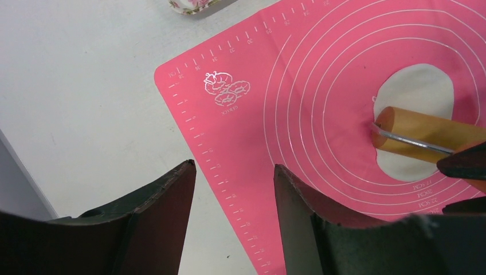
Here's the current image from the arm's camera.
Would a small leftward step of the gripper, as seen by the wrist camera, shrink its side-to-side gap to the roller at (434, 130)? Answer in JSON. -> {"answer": "no"}
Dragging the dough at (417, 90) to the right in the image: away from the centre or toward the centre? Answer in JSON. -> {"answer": "away from the centre"}
